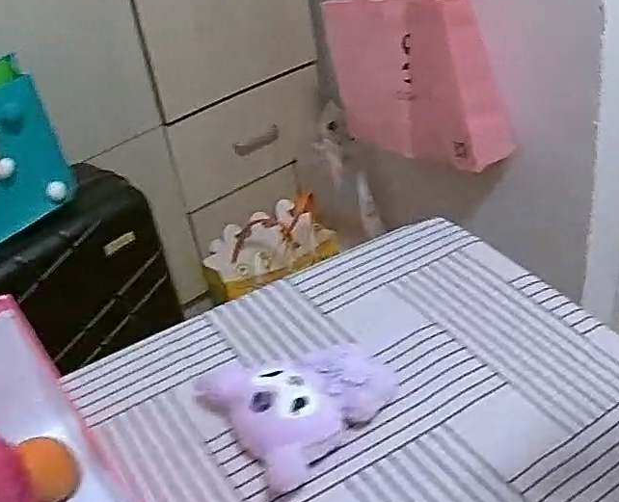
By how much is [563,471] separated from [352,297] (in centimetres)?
20.9

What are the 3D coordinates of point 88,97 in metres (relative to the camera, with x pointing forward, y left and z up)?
(1.102, 0.351, 0.253)

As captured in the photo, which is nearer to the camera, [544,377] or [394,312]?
[544,377]

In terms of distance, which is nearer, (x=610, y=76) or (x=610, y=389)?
(x=610, y=389)

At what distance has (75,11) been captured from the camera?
3.378 feet

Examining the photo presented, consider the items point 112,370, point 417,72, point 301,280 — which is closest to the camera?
point 112,370

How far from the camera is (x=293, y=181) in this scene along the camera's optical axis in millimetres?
1445

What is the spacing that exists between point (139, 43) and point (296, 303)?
760 mm

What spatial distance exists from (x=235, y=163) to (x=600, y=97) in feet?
2.303

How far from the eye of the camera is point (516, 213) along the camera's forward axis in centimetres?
108.0

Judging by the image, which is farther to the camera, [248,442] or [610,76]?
[610,76]

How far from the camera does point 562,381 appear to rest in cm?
42.7

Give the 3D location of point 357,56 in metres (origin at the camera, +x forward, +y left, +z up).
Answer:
(1.116, -0.075, 0.311)

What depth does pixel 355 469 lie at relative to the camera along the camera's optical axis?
0.391 meters

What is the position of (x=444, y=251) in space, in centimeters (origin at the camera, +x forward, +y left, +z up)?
(55.8, -10.5, 0.0)

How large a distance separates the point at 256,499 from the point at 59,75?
0.869m

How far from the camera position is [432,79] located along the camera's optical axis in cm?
98.4

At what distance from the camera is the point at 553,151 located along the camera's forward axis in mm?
954

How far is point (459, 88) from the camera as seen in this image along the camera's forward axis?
3.124ft

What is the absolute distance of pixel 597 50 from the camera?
817 millimetres

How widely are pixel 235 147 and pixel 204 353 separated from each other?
0.879 m

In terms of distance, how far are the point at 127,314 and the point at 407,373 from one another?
66.9 cm

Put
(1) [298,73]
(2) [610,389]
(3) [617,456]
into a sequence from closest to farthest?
(3) [617,456], (2) [610,389], (1) [298,73]
